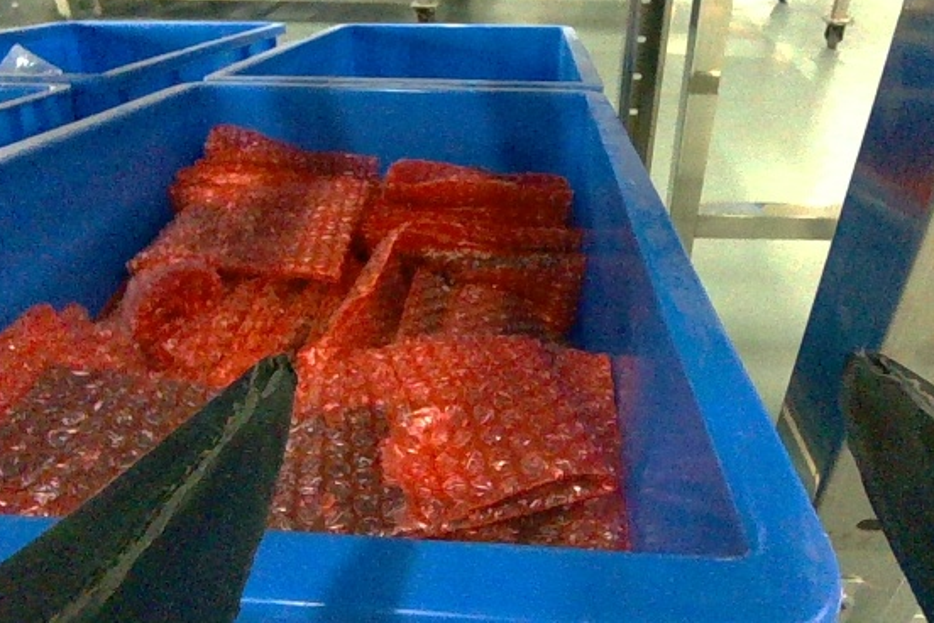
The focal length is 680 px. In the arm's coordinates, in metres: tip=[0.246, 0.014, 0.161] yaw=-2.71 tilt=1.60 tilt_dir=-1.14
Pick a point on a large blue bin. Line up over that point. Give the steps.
Large blue bin: at (730, 539)
Going straight down, the gripper lands at: (547, 576)
Offset right in the picture: about 0.038 m
Offset up in the picture: about 0.014 m
Picture right, in the arm's axes = (cos(yaw), sin(yaw)) = (cos(-2.71), sin(-2.71)) = (-0.908, -0.418)
Picture up, in the arm's axes = (-sin(yaw), cos(yaw)) = (0.418, -0.908)
Move = offset right * picture right + offset up * picture up = 0.038 * (-0.908, -0.418) + 0.014 * (0.418, -0.908) = (-0.029, -0.029) m
Goal = tip + move = (0.246, 0.014) + (-0.029, -0.029) = (0.217, -0.015) m
Distance to move = sqrt((-0.029)^2 + (-0.029)^2) = 0.041 m
Lined up to begin with (within 0.02 m)? 0.041 >= 0.02, so no
